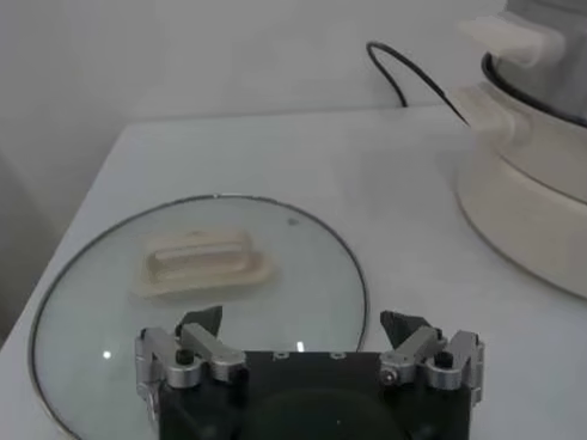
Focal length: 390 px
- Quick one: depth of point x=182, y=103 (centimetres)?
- 61.6 centimetres
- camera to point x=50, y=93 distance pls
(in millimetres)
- 582 millimetres
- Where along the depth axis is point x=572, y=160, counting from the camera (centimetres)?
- 30.1 centimetres
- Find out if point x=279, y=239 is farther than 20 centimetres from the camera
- yes
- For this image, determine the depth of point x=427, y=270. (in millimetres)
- 377 millimetres
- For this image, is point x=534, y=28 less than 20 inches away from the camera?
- yes
